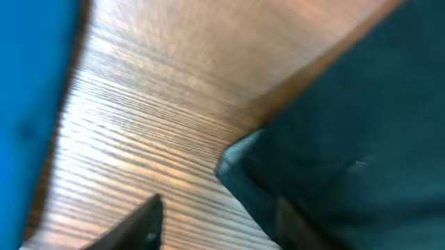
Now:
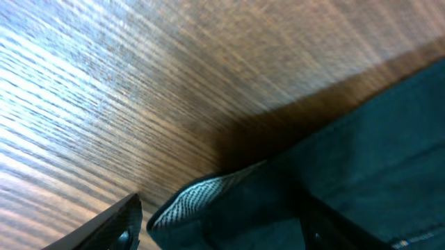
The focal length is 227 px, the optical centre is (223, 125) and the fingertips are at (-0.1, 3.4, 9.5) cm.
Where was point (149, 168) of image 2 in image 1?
[203, 145]
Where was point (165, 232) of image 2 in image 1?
[226, 176]
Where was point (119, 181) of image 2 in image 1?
[186, 156]
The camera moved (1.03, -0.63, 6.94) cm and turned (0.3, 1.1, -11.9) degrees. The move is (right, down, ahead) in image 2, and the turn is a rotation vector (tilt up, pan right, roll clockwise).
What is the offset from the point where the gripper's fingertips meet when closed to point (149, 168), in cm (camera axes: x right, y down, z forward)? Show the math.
Same point in image 1: (203, 145)
Lens distortion: small
Corrected for the turn = (203, 145) rotated by (-0.3, -1.1, 11.9) degrees = (195, 141)
Parallax in x = 195 - 149 = 46 px
Pixels from centre = 195 - 223 = -28 px
Depth = (focal length * move right - pixels from centre * move ahead) / parallax = (227 * 1.03 - (-28) * 6.94) / 46 = (233.81 - (-194.32)) / 46 = 428.13 / 46 = 9.3 cm
Right of the camera = (x - centre x) * depth / focal length = (149 - 223) * 9.3 / 227 = -3.0 cm
Down from the camera = (y - centre y) * depth / focal length = (168 - 125) * 9.3 / 227 = 1.8 cm
From the fingertips = (right, down, depth) - fingertips = (-3.0, 1.8, 9.3) - (-0.1, 3.4, 9.5) = (-2.9, -1.6, -0.2) cm
Would the fingertips close on that exact spot? maybe
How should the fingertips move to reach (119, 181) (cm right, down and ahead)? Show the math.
Same point in image 1: (186, 156)
Lens distortion: small
Corrected for the turn = (186, 156) rotated by (-0.3, -1.1, 11.9) degrees = (176, 149)
Parallax in x = 176 - 119 = 57 px
Pixels from centre = 176 - 223 = -47 px
Depth = (focal length * move right - pixels from centre * move ahead) / parallax = (227 * 1.03 - (-47) * 6.94) / 57 = (233.81 - (-326.18)) / 57 = 559.99 / 57 = 9.8 cm
Right of the camera = (x - centre x) * depth / focal length = (119 - 223) * 9.8 / 227 = -4.5 cm
Down from the camera = (y - centre y) * depth / focal length = (181 - 125) * 9.8 / 227 = 2.4 cm
From the fingertips = (right, down, depth) - fingertips = (-4.5, 2.4, 9.8) - (-0.1, 3.4, 9.5) = (-4.4, -1.0, 0.3) cm
Would the fingertips close on that exact spot? maybe
